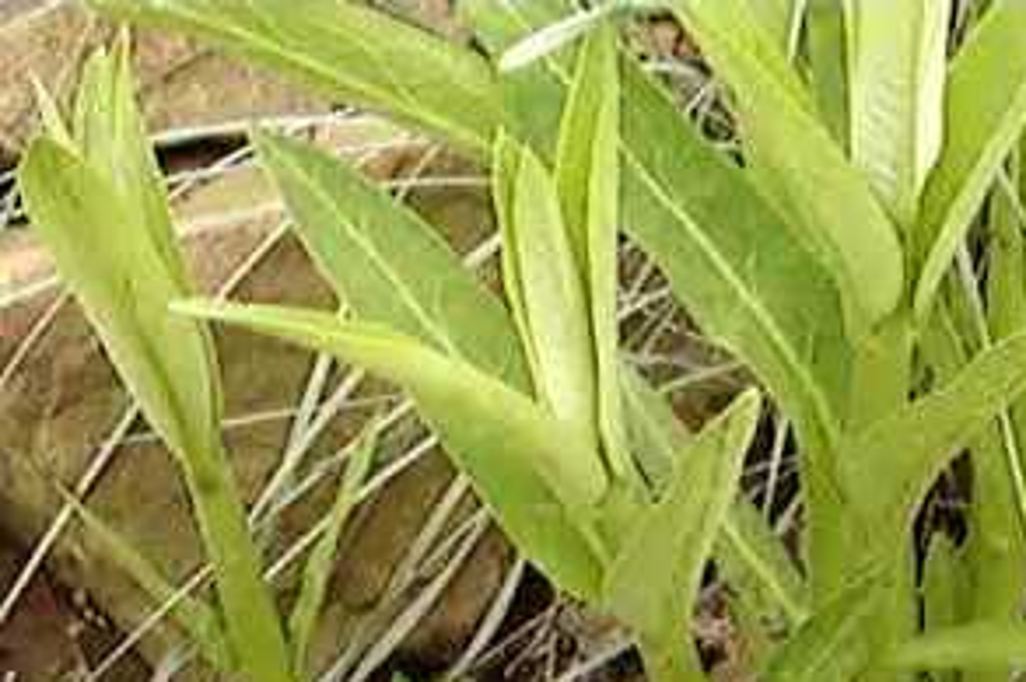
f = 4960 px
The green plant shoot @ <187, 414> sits 108 cm from the camera.
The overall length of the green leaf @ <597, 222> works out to 9 cm.
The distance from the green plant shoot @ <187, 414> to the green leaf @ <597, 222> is 13 cm.
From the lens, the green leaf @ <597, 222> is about 100 cm away.
